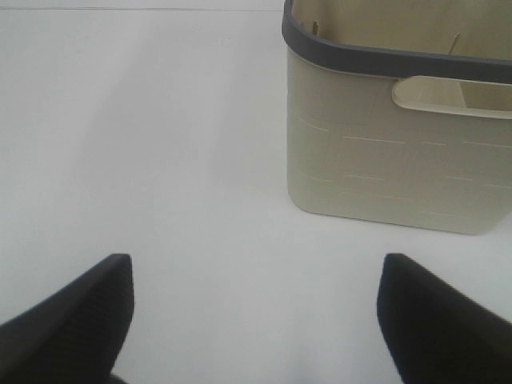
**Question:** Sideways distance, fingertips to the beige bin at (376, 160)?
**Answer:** Right 10.3 cm.

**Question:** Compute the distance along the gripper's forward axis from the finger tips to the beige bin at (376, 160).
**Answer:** About 20.8 cm.

